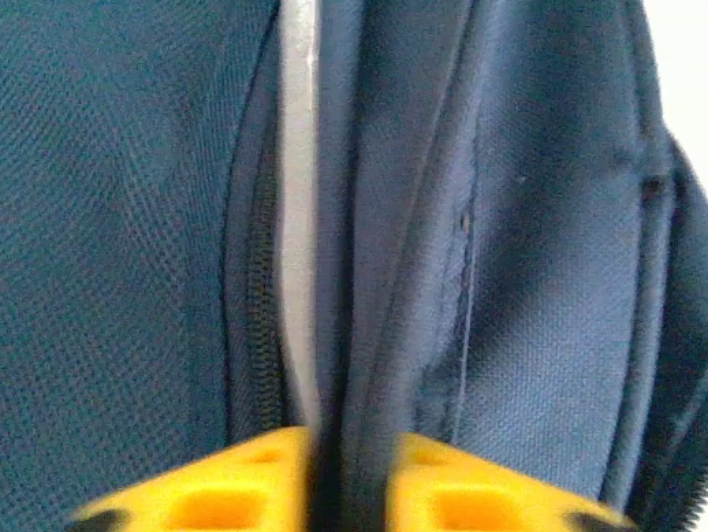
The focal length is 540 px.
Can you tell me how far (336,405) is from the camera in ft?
0.296

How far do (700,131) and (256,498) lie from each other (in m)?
0.413

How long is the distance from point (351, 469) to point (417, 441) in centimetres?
1.2

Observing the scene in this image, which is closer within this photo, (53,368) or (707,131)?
(53,368)

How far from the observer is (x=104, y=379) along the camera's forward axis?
12.1 cm

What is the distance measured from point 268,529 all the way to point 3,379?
0.096 m

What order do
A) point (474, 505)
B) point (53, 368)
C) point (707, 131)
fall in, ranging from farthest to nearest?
point (707, 131) > point (53, 368) > point (474, 505)

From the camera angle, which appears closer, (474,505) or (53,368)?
(474,505)

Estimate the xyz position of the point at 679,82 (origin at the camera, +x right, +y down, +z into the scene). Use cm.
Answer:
(22.8, -12.8, 37.7)

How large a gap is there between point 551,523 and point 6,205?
0.140 metres

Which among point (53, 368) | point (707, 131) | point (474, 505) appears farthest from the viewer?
point (707, 131)

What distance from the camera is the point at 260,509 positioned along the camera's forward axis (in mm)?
68

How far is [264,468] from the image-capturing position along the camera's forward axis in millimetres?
76

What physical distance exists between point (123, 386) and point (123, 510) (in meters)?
0.060

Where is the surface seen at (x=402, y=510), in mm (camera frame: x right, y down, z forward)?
(6, 30, 67)

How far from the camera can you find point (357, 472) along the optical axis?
79 millimetres

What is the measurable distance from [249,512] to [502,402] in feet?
0.225

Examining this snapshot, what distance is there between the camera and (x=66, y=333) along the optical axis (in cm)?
12.5

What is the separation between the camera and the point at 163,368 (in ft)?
0.392

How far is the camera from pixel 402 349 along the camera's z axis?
0.079 metres

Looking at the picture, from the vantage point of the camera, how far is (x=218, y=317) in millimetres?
117

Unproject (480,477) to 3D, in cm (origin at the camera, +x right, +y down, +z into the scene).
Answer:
(1.7, 2.9, 7.4)
